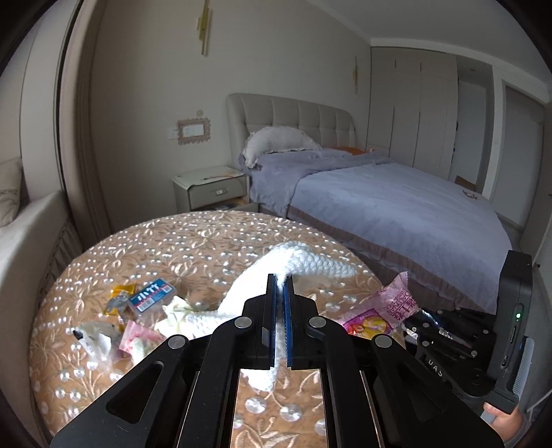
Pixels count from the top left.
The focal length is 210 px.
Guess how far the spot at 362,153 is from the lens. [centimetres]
210.8 centimetres.
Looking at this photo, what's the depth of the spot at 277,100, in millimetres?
1695 millimetres.
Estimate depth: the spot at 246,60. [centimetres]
137.7 centimetres.
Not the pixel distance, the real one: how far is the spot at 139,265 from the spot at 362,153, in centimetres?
231.3 centimetres.
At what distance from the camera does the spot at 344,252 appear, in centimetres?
48.4 centimetres.
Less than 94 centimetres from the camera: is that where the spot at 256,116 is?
No.
